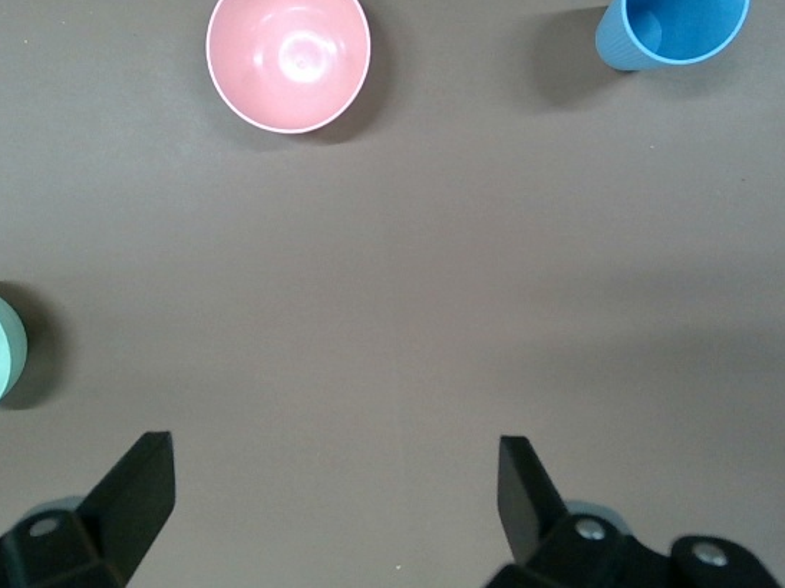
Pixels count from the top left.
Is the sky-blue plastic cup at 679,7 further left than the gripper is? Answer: No
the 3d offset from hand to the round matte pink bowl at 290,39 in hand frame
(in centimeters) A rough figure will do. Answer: Left by 6 cm, up by 20 cm, forward by 35 cm
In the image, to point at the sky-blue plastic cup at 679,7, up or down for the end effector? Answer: Up
